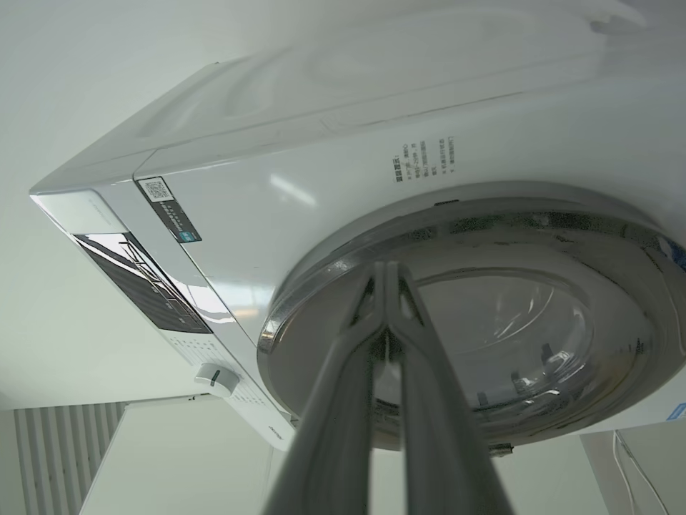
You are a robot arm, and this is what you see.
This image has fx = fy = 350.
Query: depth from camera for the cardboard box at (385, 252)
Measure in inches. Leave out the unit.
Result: Not in view.
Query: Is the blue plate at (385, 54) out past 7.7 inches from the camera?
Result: Blue plate not found.
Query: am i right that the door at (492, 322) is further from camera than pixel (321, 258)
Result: Yes.
